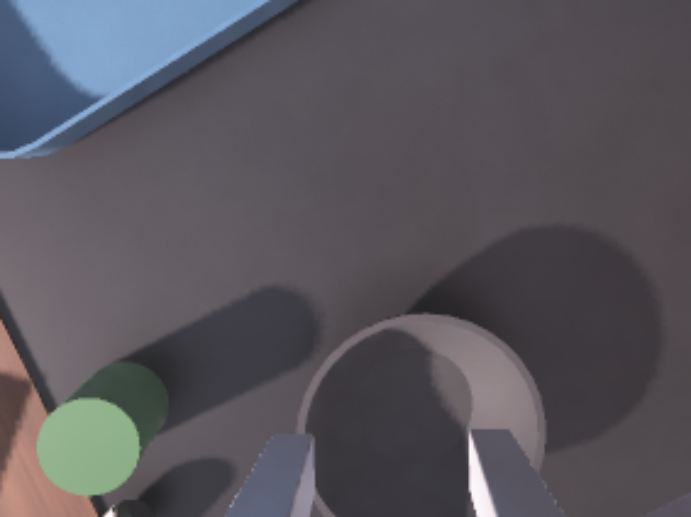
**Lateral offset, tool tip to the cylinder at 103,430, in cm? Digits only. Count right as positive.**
-10.1

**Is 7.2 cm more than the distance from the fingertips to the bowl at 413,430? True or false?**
False.

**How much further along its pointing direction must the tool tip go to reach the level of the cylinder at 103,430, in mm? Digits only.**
124

